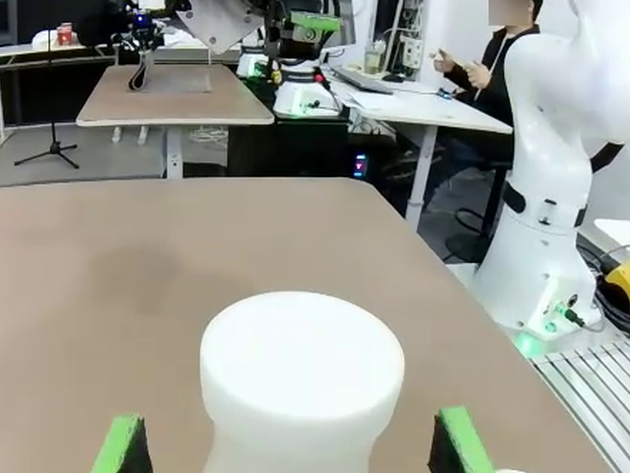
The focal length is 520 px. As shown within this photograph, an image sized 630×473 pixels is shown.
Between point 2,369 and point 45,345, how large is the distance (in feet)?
0.137

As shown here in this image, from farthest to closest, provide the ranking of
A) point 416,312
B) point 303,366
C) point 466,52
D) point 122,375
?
point 466,52, point 416,312, point 122,375, point 303,366

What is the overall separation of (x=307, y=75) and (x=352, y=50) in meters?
1.661

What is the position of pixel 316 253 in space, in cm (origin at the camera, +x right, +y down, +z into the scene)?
(0.2, 1.8, 53.8)

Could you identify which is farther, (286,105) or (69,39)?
(69,39)

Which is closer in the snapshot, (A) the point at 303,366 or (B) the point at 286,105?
(A) the point at 303,366

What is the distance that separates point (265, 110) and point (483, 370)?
4.470 ft

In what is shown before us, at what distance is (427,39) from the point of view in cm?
443.7

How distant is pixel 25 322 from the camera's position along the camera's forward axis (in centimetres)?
37.9

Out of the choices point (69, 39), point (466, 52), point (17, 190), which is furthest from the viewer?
point (466, 52)

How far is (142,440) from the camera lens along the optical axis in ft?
0.420

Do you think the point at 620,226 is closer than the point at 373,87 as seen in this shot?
Yes

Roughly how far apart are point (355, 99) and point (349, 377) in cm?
177.0

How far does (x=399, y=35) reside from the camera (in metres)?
4.434

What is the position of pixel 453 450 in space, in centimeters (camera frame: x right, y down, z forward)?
(3.4, 5.2, 11.6)

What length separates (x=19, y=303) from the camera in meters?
0.401

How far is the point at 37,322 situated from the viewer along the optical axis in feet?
1.251

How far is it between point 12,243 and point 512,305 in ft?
2.058

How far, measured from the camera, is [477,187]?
296.6 centimetres

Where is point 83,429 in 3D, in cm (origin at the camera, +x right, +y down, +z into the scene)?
(-14.7, 12.1, 28.9)

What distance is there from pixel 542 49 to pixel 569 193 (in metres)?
0.183

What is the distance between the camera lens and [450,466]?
0.117 meters

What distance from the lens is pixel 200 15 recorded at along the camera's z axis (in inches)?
16.25
